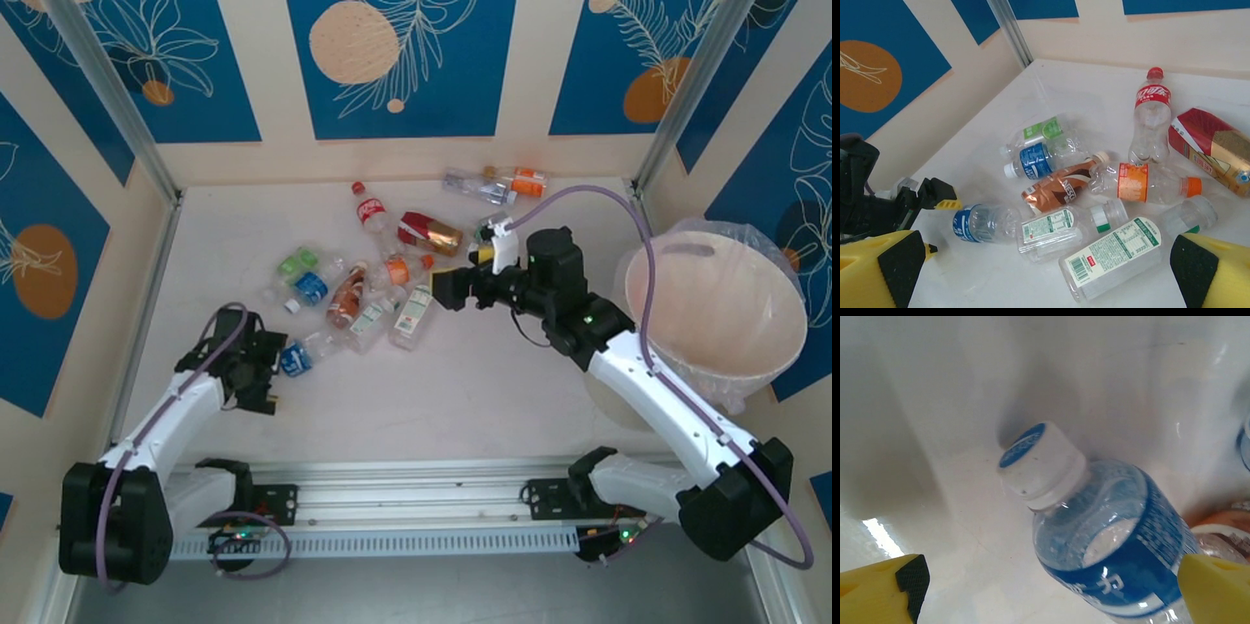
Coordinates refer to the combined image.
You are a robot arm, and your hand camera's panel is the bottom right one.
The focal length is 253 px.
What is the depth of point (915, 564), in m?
0.087
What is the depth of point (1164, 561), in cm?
9.5
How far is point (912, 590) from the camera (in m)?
0.085
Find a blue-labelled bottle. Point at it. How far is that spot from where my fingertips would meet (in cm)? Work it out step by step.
Where the fingertips would meet: at (1049, 563), depth ≈ 9.4 cm
Blue-labelled bottle: at (1115, 553), depth ≈ 9.0 cm
Forward = object depth − fingertip depth = 9.0 − 9.4 = -0.4 cm
Right of the fingertips ≈ 2.4 cm
Down from the fingertips ≈ -0.5 cm
Straight-line distance = √(forward² + right² + down²) = √((-0.4)² + 2.4² + (-0.5)²) = 2.5 cm
